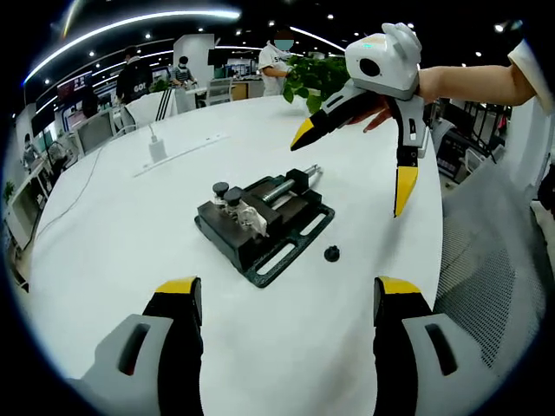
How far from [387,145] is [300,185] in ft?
1.543

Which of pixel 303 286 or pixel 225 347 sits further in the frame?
pixel 303 286

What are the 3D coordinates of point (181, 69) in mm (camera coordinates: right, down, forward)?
(-2168, -2781, 2645)

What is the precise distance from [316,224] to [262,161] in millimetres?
197

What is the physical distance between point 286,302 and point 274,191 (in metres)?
0.134

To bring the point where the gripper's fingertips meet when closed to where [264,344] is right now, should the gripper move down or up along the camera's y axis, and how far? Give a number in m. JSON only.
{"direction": "down", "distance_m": 0.067}

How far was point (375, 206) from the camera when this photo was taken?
28.0 centimetres

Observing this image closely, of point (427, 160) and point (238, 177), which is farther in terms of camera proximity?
point (427, 160)

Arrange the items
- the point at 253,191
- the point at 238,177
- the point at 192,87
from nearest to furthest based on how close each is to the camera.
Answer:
the point at 253,191 → the point at 238,177 → the point at 192,87

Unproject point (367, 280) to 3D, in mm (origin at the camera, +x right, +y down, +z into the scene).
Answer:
(93, 88, 179)

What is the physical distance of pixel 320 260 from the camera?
20.0 cm

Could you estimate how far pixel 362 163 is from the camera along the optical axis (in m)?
0.403

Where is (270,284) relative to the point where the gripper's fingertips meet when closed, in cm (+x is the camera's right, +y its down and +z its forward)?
(-1.8, 2.6, 5.9)

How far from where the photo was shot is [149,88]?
5.144ft

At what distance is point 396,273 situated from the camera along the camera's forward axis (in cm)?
18.3

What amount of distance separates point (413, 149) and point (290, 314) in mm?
195

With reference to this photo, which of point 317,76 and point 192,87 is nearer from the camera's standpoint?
point 317,76

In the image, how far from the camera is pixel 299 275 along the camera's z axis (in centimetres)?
18.5

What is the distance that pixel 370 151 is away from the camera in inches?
18.63

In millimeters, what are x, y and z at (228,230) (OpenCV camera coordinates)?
(-55, 28, 172)

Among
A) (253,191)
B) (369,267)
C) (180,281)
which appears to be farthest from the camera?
(253,191)

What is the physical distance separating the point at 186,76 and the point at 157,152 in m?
3.873

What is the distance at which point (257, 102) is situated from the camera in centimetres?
100.6

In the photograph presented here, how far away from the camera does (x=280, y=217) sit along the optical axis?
193 millimetres

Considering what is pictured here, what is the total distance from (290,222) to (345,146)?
1.163 ft

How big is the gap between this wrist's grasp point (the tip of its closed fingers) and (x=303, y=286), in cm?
6.8

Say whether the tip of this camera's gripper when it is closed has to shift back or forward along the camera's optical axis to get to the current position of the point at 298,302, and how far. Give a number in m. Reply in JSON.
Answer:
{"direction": "forward", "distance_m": 0.045}
